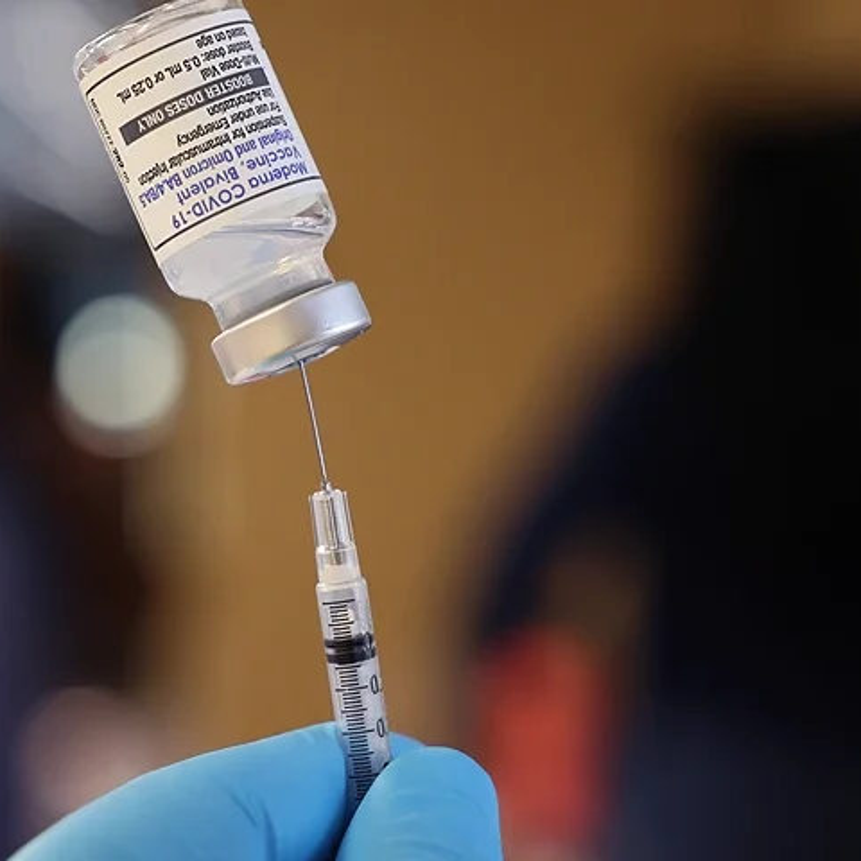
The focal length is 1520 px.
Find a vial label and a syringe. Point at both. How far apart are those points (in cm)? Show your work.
Vial label: pixel (198, 130), depth ≈ 19.1 cm
Syringe: pixel (347, 634), depth ≈ 20.4 cm
Gap in the image plane ≈ 6.8 cm
Depth gap = 20.4 - 19.1 = 1.3 cm
Straight-line distance = √(gap in the image plane² + depth gap²) = √(6.8² + 1.3²) = 6.9 cm
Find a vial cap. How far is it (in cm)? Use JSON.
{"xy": [291, 332], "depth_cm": 19.3}
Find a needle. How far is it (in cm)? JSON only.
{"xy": [314, 427], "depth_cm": 20.2}
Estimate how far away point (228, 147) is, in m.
0.191
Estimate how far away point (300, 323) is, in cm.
19.4
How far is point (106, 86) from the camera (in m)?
0.195
